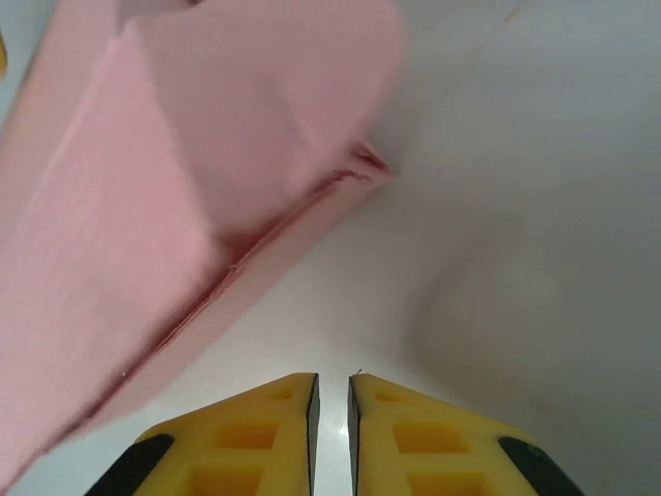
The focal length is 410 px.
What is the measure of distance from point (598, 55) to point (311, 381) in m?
0.093

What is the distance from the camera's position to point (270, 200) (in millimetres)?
120

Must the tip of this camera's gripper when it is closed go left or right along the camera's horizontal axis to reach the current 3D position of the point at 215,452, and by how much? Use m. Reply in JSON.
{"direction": "left", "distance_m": 0.018}

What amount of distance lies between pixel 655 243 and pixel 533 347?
0.107 ft

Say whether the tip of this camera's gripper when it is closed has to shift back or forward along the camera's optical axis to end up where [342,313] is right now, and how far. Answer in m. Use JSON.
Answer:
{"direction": "forward", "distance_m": 0.026}

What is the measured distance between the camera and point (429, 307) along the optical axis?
106 millimetres

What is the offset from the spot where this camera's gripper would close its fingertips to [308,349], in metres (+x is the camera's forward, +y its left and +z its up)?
(0.033, 0.008, 0.002)

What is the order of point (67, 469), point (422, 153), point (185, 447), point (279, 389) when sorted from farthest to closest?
point (67, 469), point (422, 153), point (279, 389), point (185, 447)

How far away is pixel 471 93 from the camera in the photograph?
10.1 cm

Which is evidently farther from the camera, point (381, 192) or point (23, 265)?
point (23, 265)

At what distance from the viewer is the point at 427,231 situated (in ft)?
0.350

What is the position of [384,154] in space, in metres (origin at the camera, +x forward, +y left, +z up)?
(0.113, -0.016, 0.026)

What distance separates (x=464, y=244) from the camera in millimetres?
101

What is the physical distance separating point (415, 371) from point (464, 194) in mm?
48

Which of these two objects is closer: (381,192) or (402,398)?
(402,398)

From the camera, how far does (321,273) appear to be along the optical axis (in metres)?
0.124

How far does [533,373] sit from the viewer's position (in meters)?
0.093

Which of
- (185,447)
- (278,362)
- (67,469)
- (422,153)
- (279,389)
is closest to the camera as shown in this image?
(185,447)

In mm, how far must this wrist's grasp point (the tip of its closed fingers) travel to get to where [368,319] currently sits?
27

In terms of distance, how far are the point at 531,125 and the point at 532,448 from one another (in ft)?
0.227

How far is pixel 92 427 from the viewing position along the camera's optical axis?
0.185m

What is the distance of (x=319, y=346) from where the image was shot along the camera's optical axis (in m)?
0.124

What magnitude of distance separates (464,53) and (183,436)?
0.343ft

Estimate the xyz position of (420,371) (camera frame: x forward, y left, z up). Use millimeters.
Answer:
(107, -24, -33)

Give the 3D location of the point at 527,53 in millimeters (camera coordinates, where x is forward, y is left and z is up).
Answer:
(94, -46, 46)

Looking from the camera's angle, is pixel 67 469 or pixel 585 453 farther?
pixel 67 469

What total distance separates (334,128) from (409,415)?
0.077m
